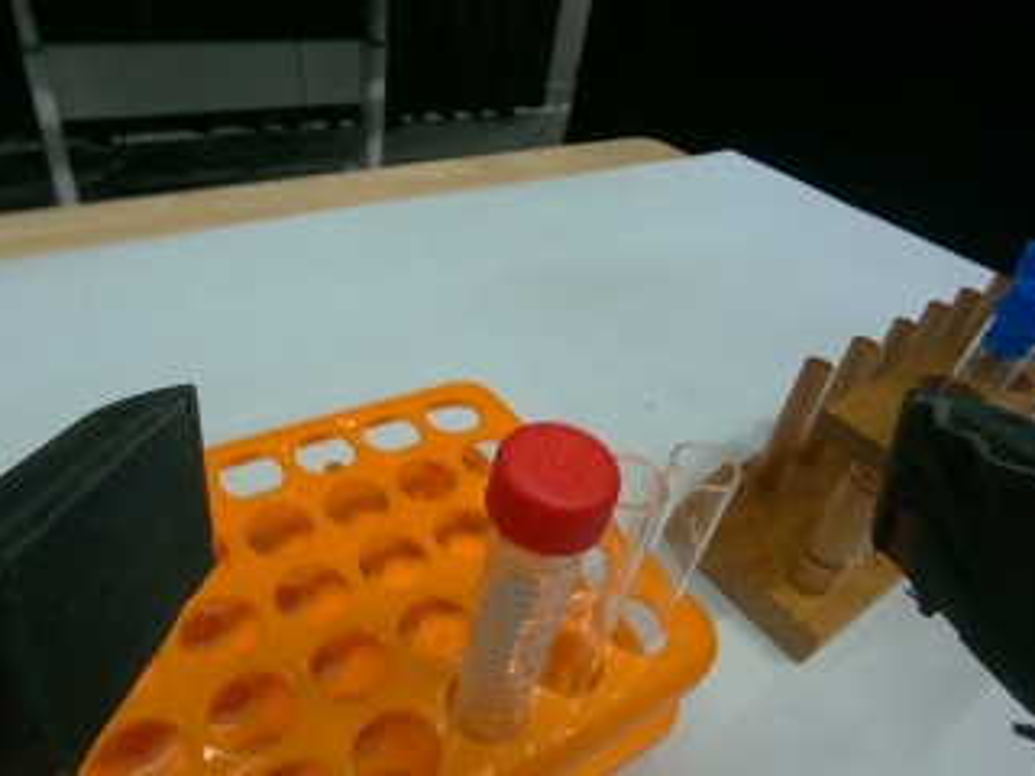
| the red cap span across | 19 mm. |
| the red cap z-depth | 110 mm. |
